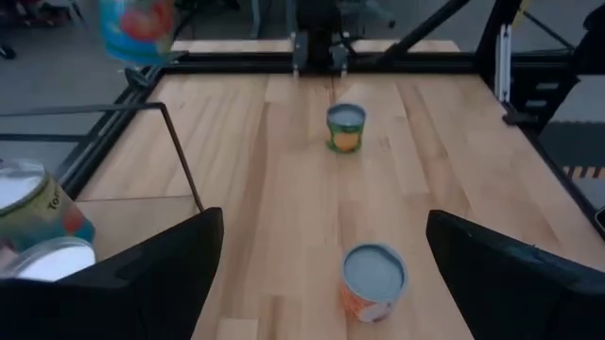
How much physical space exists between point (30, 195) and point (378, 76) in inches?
25.12

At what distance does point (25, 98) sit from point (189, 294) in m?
3.08

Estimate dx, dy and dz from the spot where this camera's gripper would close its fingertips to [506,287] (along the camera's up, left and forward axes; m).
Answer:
(-0.008, -0.038, -0.038)

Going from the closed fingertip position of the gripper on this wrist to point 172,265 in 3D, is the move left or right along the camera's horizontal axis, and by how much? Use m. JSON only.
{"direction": "left", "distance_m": 0.041}

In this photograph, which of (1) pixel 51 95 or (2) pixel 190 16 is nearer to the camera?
(1) pixel 51 95

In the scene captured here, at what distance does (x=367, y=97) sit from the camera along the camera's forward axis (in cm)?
63.0

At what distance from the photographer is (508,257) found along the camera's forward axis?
7.1cm

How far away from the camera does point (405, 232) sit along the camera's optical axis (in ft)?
1.32

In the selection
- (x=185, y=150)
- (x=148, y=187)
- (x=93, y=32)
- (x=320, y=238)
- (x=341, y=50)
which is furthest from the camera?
(x=93, y=32)

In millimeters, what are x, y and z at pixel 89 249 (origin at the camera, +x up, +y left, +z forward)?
(-58, 163, 230)

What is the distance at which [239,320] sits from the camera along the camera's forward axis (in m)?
0.33

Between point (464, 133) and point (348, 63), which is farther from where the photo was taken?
point (348, 63)

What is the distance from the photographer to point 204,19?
329.9 cm

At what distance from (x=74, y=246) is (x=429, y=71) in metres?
0.72

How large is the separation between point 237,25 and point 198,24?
44.2 cm

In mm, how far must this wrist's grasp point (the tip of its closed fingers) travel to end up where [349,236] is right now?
301

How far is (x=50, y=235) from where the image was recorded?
294mm

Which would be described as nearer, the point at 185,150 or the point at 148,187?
the point at 148,187

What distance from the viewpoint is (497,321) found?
2.96 inches

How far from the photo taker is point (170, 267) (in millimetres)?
71

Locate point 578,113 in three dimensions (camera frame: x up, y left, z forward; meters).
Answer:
(0.414, -1.905, 2.110)

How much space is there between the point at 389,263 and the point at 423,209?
144mm

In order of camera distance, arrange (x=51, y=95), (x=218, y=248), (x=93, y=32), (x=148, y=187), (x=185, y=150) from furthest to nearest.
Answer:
(x=93, y=32) > (x=51, y=95) > (x=185, y=150) > (x=148, y=187) > (x=218, y=248)

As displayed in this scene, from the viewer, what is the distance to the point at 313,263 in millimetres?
373

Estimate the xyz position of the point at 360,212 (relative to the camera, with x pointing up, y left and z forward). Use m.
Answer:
(-0.055, -0.078, 0.425)

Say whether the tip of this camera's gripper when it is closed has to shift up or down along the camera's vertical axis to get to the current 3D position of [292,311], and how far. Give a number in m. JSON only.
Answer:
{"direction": "down", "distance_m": 0.132}

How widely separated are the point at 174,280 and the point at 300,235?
33.5cm
